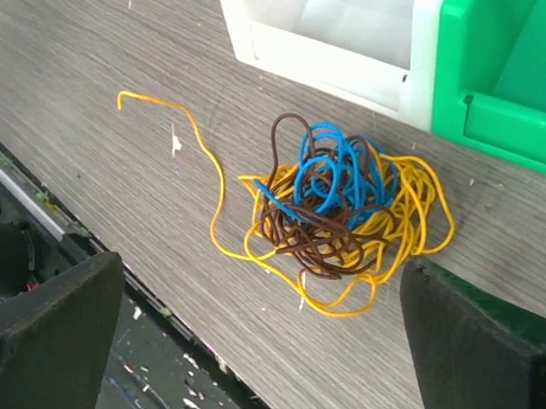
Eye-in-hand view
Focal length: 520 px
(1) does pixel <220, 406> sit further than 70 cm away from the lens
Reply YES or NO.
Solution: NO
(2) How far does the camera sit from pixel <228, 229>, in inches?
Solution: Maybe 13.0 in.
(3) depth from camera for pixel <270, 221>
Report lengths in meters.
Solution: 0.231 m or so.
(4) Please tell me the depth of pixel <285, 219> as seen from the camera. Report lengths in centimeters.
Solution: 23.1 cm or so.
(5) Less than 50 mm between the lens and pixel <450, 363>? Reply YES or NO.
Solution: NO
